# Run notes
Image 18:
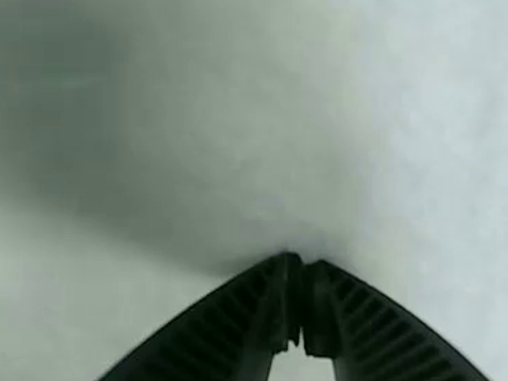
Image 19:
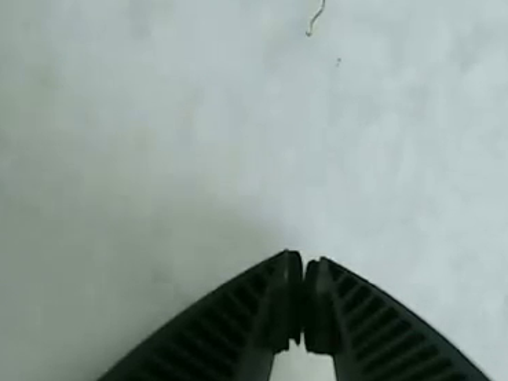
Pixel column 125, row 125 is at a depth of 15.2 cm.
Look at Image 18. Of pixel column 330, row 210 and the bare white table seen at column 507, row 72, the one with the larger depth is pixel column 330, row 210.
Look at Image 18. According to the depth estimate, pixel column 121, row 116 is 13.3 cm from the camera.
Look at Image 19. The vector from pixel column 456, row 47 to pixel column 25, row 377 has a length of 12.9 cm.
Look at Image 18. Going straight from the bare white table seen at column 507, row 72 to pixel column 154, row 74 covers 7.1 cm.
